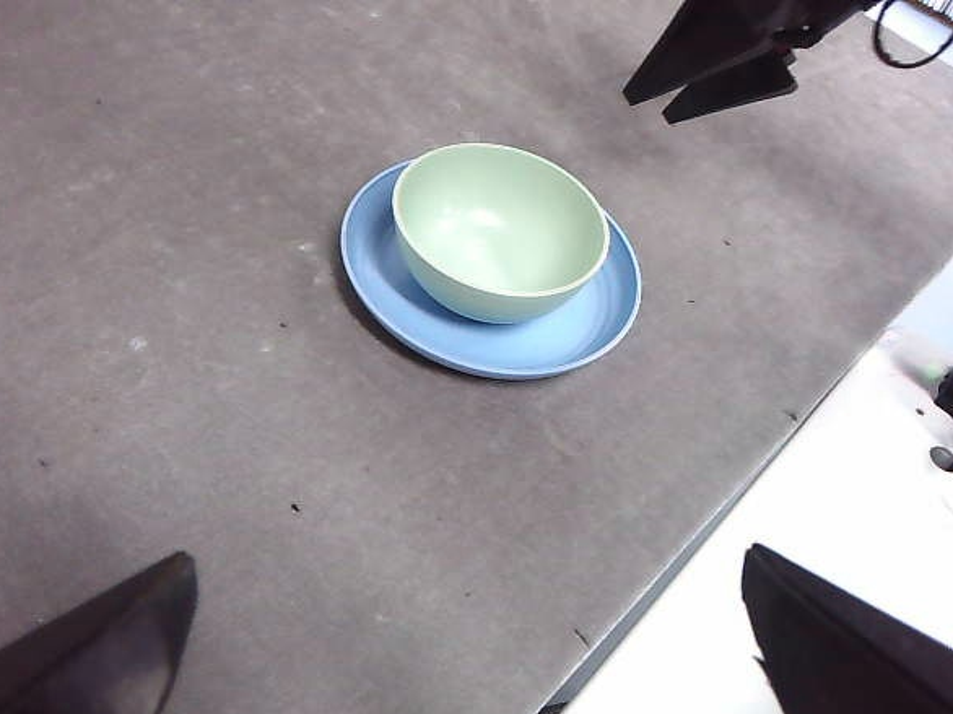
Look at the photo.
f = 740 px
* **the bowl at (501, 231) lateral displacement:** 0.020 m right
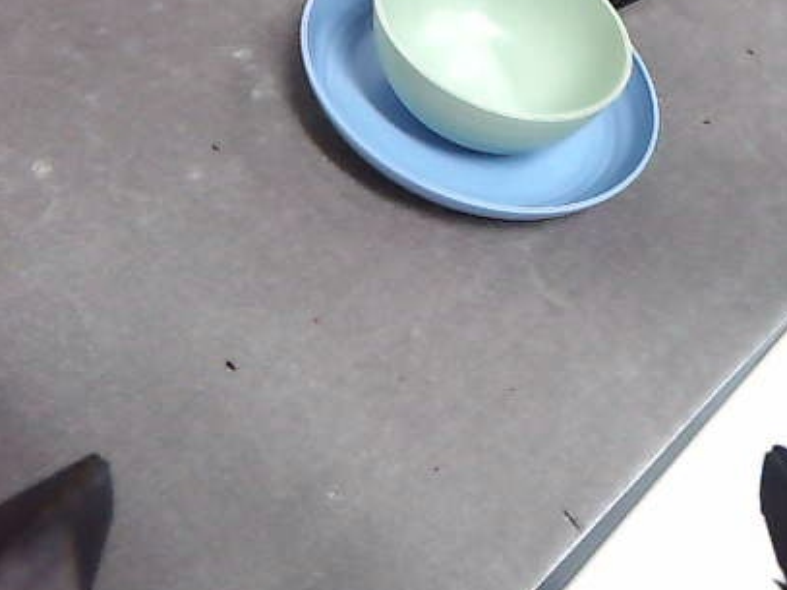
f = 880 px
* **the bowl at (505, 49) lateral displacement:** 0.037 m right
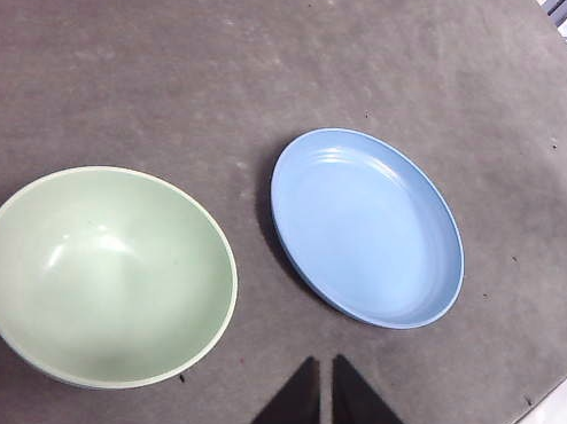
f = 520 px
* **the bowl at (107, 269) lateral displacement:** 0.144 m left
